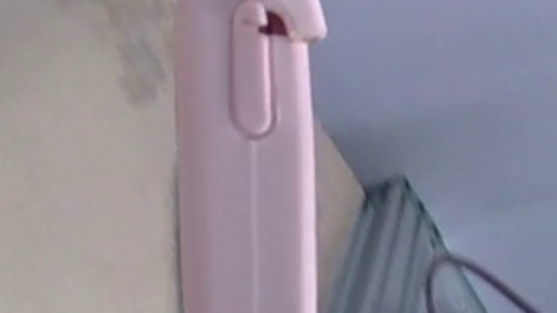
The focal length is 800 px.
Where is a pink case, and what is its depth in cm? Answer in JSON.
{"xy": [251, 17], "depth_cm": 7.1}
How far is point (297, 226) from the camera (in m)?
0.07
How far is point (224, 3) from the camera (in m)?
0.07
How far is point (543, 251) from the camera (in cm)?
79.9
